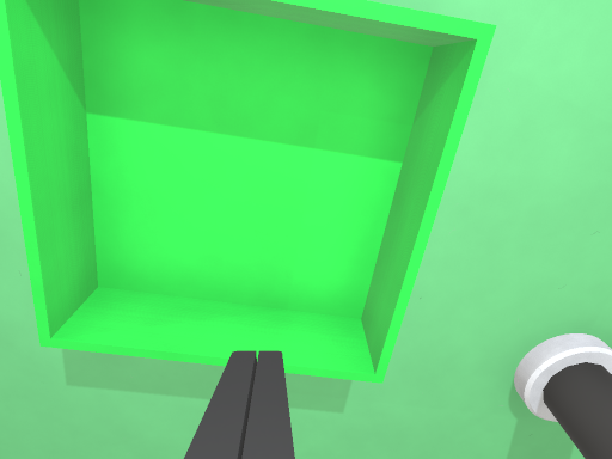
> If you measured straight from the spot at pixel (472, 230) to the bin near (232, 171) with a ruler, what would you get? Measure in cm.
Approximately 19.0 centimeters
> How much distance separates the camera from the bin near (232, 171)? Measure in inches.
Approximately 10.5 inches
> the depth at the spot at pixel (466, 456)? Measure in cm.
Approximately 39.5 centimeters
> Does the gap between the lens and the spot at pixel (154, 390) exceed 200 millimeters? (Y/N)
Y
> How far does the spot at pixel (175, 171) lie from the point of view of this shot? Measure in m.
Approximately 0.265 meters
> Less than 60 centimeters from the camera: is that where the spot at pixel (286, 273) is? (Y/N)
Y
